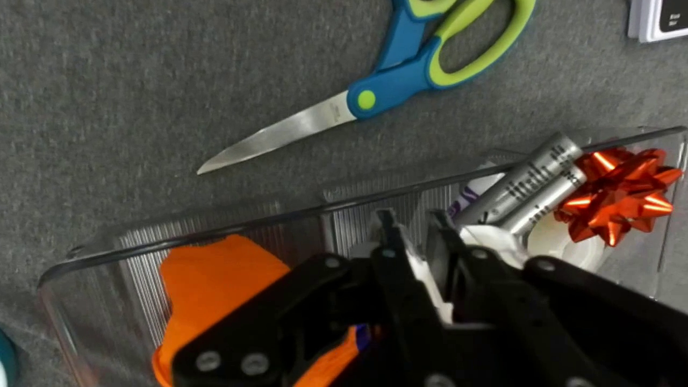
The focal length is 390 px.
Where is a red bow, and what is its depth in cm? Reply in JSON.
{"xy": [618, 194], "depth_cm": 20.9}
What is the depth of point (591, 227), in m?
0.218
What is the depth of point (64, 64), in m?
0.169
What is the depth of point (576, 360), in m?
0.075
